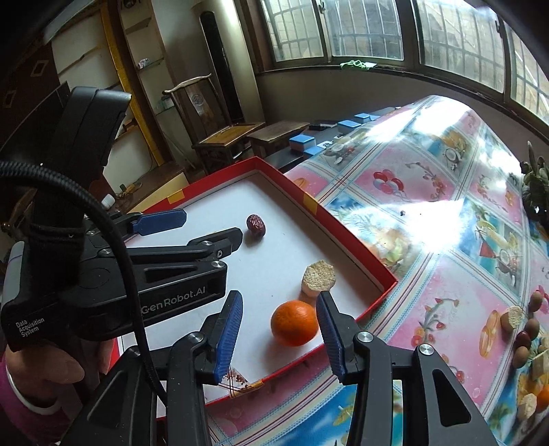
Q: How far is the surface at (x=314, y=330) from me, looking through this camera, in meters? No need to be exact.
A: Approx. 0.14 m
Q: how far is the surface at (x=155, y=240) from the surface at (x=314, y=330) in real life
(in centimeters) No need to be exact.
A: Approx. 24 cm
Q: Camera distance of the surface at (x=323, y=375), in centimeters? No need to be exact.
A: Approx. 14 cm
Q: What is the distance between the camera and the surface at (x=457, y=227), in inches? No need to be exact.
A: Approx. 8 in
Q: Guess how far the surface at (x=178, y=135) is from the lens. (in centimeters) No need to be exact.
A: Approx. 157 cm
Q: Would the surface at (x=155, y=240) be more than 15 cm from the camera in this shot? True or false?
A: True
